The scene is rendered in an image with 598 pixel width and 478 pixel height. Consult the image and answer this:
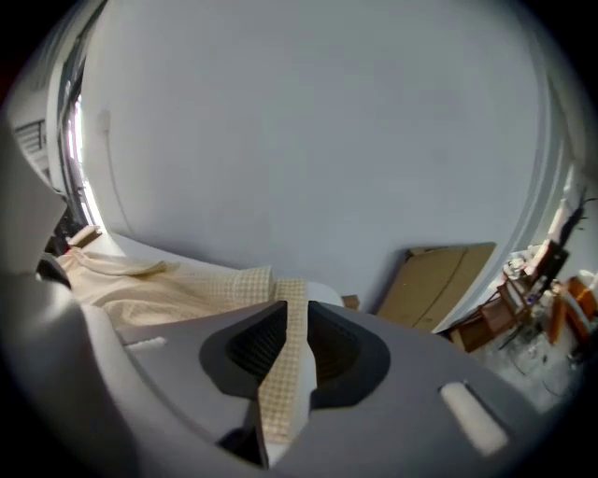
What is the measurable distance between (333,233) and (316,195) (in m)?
0.10

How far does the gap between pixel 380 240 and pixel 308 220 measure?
0.19 metres

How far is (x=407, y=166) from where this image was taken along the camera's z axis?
9.41 inches

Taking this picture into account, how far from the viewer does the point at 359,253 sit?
0.35m

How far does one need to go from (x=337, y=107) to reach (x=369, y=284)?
1.526 ft

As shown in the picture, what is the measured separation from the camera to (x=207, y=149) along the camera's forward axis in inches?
9.55

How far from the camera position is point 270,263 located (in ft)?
1.22

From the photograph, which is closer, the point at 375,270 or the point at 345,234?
the point at 345,234

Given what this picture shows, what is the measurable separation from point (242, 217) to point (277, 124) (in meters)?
0.21

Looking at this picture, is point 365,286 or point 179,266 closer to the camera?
point 179,266

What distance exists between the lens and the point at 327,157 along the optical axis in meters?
0.25

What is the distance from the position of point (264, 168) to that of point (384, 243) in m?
0.34

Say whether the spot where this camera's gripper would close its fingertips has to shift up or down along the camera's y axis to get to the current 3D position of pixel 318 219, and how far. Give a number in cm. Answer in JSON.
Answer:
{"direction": "up", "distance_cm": 8.6}

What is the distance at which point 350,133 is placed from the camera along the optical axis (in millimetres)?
222

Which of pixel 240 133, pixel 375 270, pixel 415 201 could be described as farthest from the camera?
pixel 375 270

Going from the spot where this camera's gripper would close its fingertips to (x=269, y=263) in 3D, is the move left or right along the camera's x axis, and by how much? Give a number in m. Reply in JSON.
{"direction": "left", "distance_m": 0.074}

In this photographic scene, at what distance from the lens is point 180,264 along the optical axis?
0.838 feet

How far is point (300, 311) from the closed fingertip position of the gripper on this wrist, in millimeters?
74

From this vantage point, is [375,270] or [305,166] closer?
[305,166]

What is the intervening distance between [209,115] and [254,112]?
10.0 centimetres

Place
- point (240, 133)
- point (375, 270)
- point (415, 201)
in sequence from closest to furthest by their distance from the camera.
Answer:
point (240, 133) → point (415, 201) → point (375, 270)

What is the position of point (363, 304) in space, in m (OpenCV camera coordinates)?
(0.236, 0.258, 0.461)

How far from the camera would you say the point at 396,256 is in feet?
1.16

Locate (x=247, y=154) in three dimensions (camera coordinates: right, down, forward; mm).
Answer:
(-104, -159, 249)

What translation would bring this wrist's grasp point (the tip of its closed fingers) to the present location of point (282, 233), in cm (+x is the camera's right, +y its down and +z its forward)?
(-3.3, -5.5, 22.5)

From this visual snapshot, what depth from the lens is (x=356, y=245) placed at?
339mm

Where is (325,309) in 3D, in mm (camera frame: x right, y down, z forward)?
(17, 50, 87)
